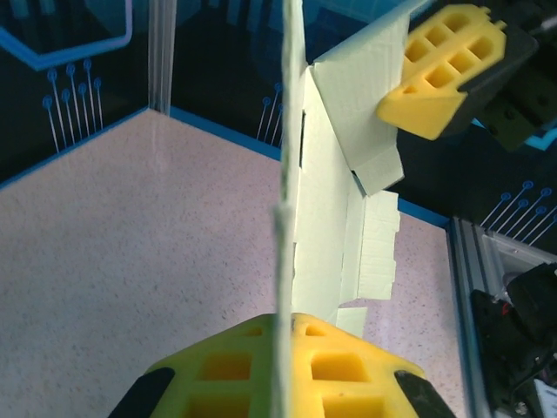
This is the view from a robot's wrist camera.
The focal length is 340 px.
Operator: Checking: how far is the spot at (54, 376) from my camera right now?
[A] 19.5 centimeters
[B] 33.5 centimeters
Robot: [B] 33.5 centimeters
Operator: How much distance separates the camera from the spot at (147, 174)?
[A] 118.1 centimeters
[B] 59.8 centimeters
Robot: [B] 59.8 centimeters
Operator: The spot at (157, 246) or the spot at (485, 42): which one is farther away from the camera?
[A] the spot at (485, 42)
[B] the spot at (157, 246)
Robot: [B] the spot at (157, 246)
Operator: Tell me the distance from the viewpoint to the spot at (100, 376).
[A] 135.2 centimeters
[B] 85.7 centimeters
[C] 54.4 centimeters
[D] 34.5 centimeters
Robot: [D] 34.5 centimeters
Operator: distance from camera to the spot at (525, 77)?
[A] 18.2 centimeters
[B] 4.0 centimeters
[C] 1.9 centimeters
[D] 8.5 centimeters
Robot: [A] 18.2 centimeters
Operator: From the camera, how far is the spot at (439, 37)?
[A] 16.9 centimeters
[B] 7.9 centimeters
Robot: [A] 16.9 centimeters
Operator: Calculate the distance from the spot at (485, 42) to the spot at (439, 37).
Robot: 2.1 centimeters
